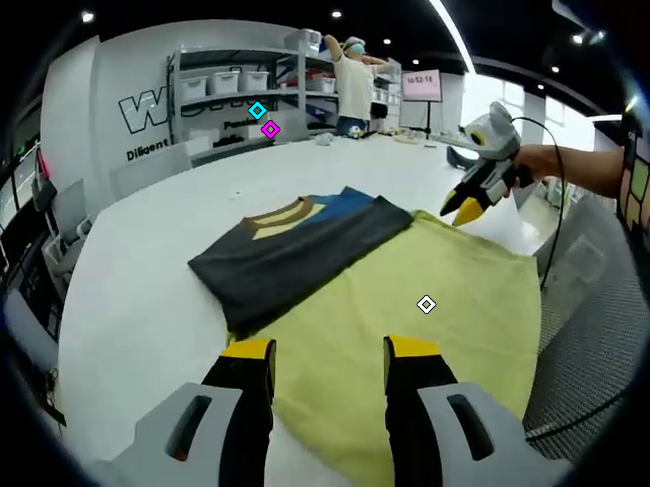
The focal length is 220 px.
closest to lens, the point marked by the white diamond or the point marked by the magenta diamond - The point marked by the white diamond.
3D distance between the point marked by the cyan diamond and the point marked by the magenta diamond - 683 mm.
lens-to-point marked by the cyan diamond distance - 2442 mm.
